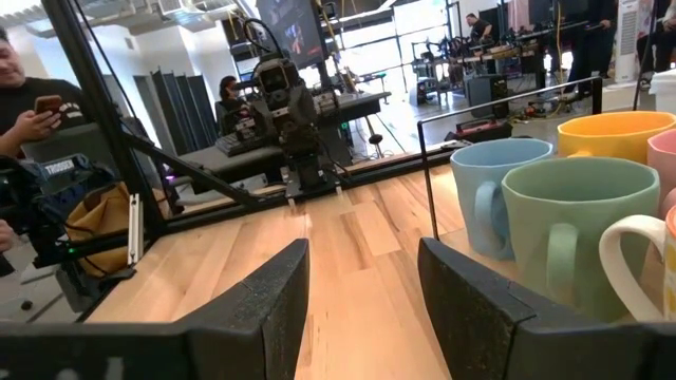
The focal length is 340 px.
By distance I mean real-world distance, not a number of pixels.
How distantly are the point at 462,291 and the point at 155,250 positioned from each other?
730 millimetres

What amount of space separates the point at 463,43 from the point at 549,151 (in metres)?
4.443

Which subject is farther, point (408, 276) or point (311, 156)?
point (311, 156)

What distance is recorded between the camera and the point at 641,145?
11.17 inches

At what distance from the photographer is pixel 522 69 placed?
393.7 cm

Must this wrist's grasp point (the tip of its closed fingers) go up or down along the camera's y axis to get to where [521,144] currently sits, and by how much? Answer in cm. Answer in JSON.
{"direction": "up", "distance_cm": 6.7}

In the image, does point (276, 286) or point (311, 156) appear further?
point (311, 156)

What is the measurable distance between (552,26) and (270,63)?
4.207m

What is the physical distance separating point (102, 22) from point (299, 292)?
5.053 metres

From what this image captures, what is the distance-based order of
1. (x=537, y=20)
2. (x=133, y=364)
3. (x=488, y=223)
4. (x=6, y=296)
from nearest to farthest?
1. (x=133, y=364)
2. (x=488, y=223)
3. (x=6, y=296)
4. (x=537, y=20)

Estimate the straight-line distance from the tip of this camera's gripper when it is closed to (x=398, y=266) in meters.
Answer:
0.343

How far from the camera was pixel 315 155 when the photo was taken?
754mm

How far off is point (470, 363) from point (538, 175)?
0.243 meters

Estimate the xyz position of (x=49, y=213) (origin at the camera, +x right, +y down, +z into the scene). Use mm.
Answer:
(-643, 48, 752)

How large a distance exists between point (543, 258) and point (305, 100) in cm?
42.6

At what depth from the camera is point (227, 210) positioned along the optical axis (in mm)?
768

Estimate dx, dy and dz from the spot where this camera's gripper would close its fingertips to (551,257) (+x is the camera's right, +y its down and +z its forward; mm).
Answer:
(117, 20, 92)

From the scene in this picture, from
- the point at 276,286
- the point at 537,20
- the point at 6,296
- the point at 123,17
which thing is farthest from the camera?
the point at 123,17

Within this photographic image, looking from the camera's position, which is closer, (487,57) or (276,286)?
(276,286)

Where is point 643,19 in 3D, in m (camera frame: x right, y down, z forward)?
(2.922, -1.645, 3.211)

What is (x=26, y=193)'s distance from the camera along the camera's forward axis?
737mm

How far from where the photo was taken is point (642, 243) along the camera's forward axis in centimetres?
19.6

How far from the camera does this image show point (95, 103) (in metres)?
0.657

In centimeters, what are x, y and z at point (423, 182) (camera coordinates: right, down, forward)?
(17.7, -2.1, 69.9)

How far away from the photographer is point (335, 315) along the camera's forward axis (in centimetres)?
37.7

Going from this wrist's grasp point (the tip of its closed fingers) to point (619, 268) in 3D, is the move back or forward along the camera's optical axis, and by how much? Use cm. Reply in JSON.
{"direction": "forward", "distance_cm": 8.2}

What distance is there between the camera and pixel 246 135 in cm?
59.0
